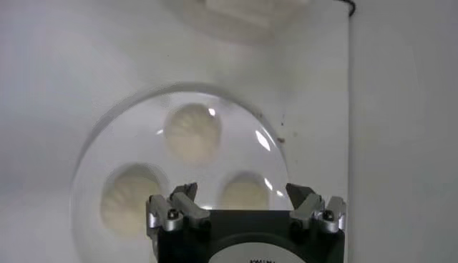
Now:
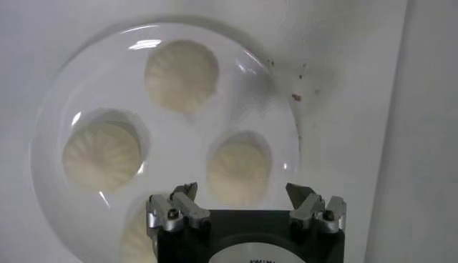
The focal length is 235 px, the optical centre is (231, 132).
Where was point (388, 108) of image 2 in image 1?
[348, 142]
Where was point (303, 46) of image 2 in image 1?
[281, 101]
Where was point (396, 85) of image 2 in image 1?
[350, 125]
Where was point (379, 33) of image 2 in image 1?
[334, 88]
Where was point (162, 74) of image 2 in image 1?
[179, 131]
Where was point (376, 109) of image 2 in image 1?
[339, 144]
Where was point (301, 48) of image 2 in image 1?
[280, 103]
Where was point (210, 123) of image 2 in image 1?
[218, 166]
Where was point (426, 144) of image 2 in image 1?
[377, 168]
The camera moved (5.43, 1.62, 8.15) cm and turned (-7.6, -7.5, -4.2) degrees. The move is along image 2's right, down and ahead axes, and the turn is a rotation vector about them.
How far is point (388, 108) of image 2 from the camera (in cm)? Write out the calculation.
Same point in image 1: (348, 142)
Lens distortion: small
Corrected for the turn = (348, 142) rotated by (7.6, 7.5, 4.2) degrees = (389, 121)
Parallax in y = 121 − 108 = 13 px
Pixels from centre = 121 − 132 = -11 px
Depth = (focal length × move down − pixels from centre × move ahead) / parallax = (235 × 1.62 − (-11) × 8.15) / 13 = (380.7 − (-89.65)) / 13 = 470.35 / 13 = 36.2 cm
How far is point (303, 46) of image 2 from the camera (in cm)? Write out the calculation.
Same point in image 1: (281, 101)
Lens distortion: small
Corrected for the turn = (281, 101) rotated by (7.6, 7.5, 4.2) degrees = (320, 72)
Parallax in y = 72 − 46 = 26 px
Pixels from centre = 72 − 132 = -60 px
Depth = (focal length × move down − pixels from centre × move ahead) / parallax = (235 × 1.62 − (-60) × 8.15) / 26 = (380.7 − (-489)) / 26 = 869.7 / 26 = 33.5 cm
